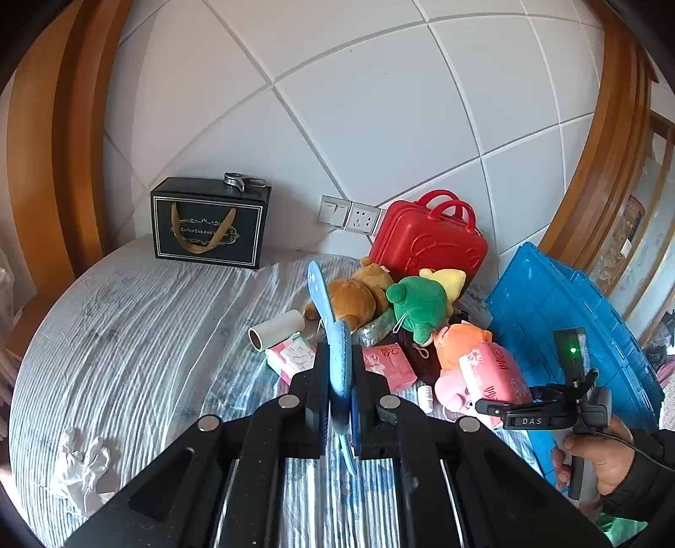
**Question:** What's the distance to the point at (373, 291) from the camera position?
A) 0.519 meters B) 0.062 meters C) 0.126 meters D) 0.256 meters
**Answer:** A

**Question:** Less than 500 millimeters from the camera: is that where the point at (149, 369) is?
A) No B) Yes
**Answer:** B

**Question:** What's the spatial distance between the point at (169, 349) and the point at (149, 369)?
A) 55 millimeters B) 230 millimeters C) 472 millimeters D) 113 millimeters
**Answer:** A

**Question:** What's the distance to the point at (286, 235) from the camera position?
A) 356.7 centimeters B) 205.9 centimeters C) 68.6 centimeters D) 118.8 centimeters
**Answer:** C

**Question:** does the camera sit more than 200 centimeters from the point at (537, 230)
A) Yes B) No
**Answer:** B

